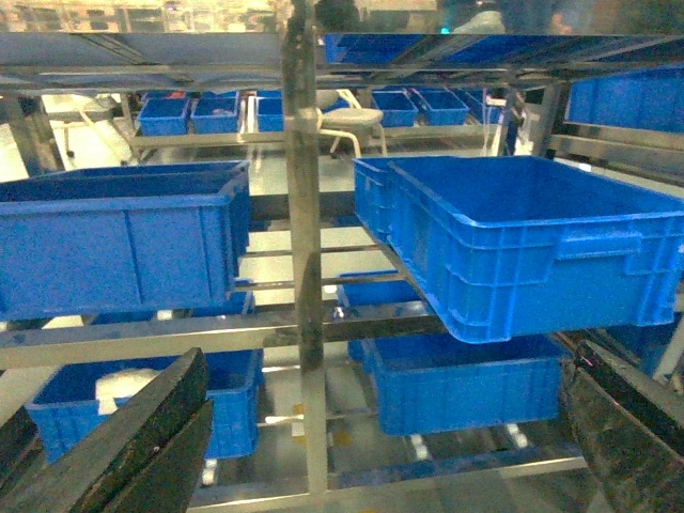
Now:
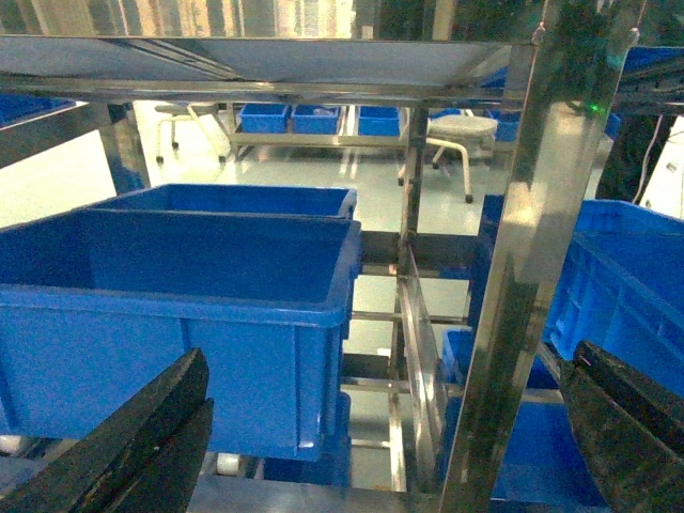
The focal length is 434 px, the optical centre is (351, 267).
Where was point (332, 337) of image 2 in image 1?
[224, 214]
